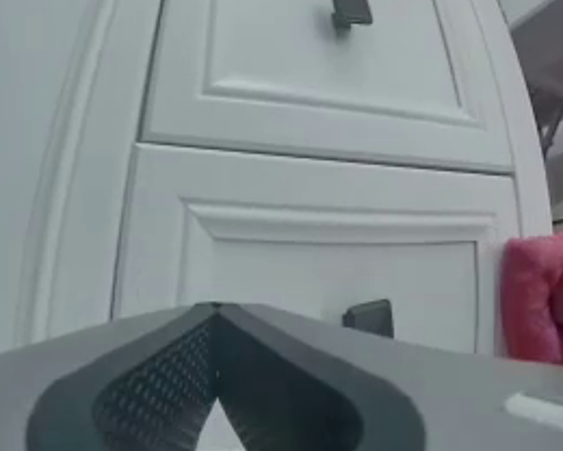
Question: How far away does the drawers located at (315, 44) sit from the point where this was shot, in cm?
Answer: About 21.0 centimeters from the camera.

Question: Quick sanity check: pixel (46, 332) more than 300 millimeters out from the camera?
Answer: no

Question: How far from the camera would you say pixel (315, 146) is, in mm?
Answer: I'd estimate 199 millimeters.

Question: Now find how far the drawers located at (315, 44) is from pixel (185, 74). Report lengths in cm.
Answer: 9.7 centimeters

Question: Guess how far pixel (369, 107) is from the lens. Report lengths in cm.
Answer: About 21.5 centimeters from the camera.

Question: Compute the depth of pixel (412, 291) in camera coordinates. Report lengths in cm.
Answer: It's about 21.7 centimeters away.

